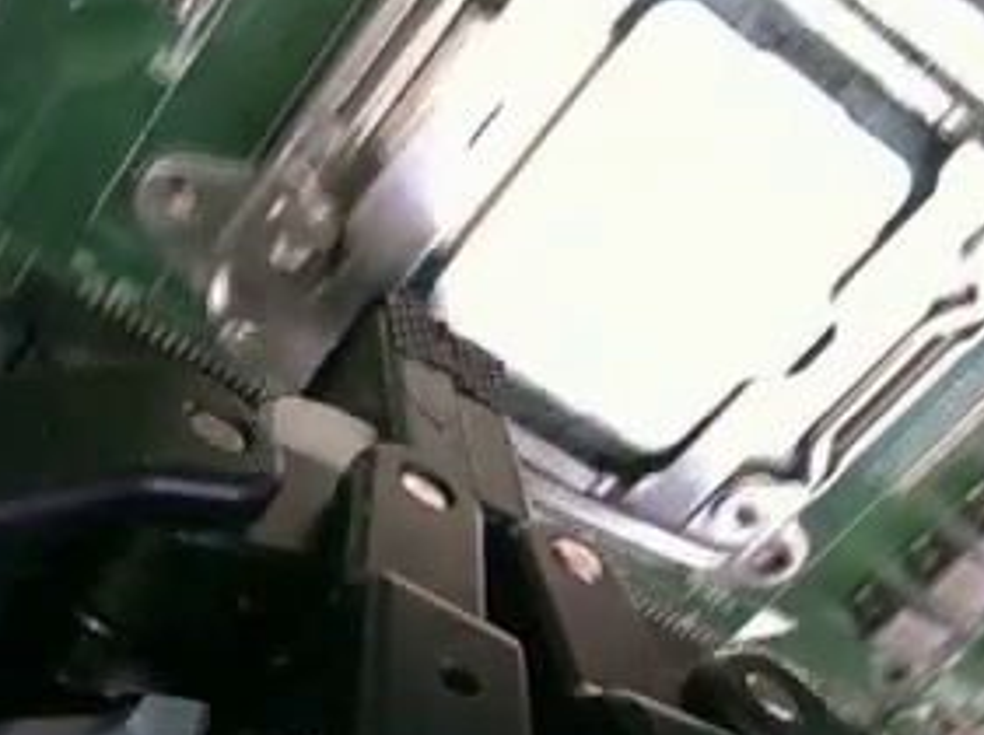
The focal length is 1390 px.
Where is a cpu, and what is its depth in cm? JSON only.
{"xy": [691, 211], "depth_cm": 15.5}
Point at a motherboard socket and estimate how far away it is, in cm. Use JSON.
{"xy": [358, 124], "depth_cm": 15.0}
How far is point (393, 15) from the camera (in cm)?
14.5
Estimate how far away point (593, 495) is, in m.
0.181
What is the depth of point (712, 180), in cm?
15.3
